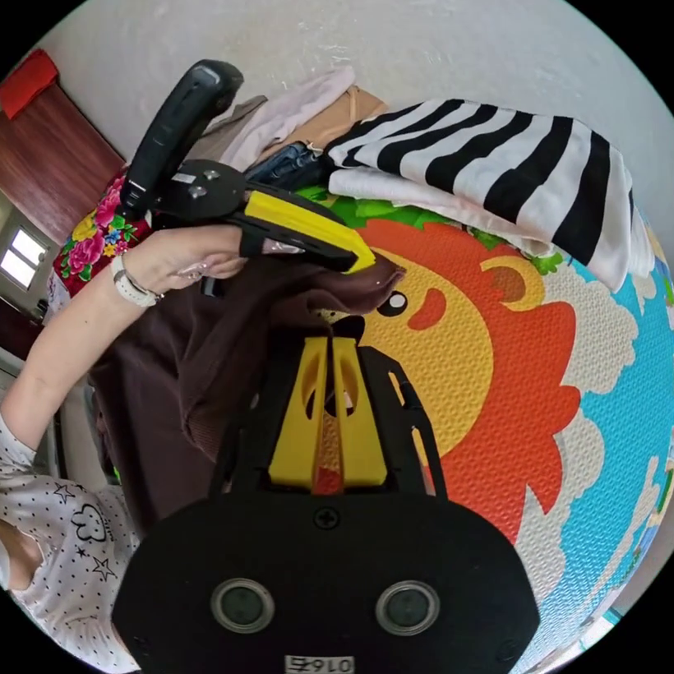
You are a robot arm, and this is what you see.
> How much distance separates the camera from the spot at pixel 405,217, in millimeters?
Approximately 305 millimeters.
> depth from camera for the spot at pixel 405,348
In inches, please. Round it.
Somewhere near 9 inches.
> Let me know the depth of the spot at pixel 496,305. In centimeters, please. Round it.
20 centimeters.
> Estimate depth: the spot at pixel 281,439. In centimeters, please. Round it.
About 7 centimeters.
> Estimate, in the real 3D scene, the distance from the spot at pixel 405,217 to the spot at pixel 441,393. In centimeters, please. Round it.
Just about 25 centimeters.
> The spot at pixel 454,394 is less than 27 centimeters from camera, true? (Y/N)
Y
